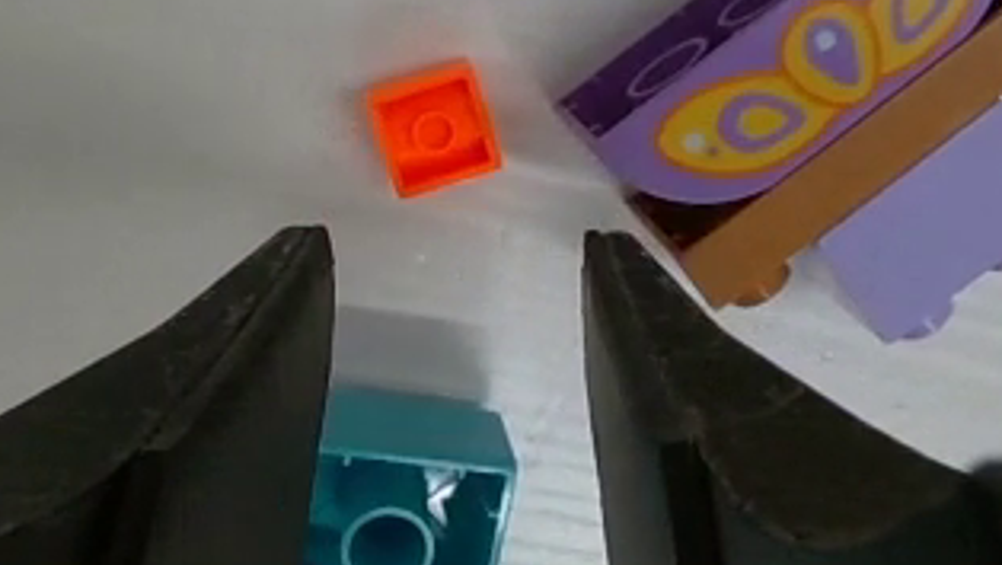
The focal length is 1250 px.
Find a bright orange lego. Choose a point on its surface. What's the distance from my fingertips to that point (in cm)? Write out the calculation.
Where the fingertips would meet: pixel (448, 256), depth ≈ 14.9 cm
Bright orange lego: pixel (435, 132), depth ≈ 18.3 cm
Ahead = object depth − fingertip depth = 18.3 − 14.9 = 3.4 cm
Right of the fingertips ≈ -0.3 cm
Down from the fingertips ≈ -1.4 cm
Straight-line distance = √(ahead² + right² + down²) = √(3.4² + (-0.3)² + (-1.4)²) = 3.7 cm
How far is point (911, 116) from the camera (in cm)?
16.3
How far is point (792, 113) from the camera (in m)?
0.160
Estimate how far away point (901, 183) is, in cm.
16.4
